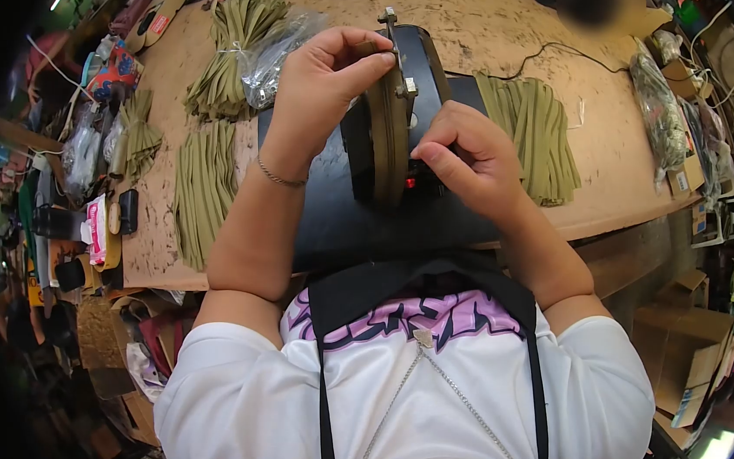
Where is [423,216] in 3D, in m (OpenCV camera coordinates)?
(0.083, -0.020, 0.388)

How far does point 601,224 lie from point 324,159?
0.569 metres

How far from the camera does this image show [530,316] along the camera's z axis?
217 millimetres

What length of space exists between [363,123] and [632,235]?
966 millimetres

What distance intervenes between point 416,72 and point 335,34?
0.382 ft

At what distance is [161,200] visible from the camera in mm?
464

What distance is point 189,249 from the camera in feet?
1.434

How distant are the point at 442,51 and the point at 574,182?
37.1 cm

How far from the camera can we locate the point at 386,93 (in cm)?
21.5

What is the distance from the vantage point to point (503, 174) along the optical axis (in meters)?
0.191

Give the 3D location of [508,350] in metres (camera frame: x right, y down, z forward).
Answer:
(0.120, 0.106, 0.191)

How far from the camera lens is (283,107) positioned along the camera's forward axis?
0.613 feet

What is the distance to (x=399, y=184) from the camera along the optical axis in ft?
0.908

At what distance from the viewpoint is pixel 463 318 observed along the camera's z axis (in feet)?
0.730

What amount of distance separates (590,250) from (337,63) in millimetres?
827

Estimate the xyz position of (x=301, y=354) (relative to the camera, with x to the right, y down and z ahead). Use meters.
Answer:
(-0.057, 0.104, 0.203)

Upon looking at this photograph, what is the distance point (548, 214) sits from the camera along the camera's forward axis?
399mm
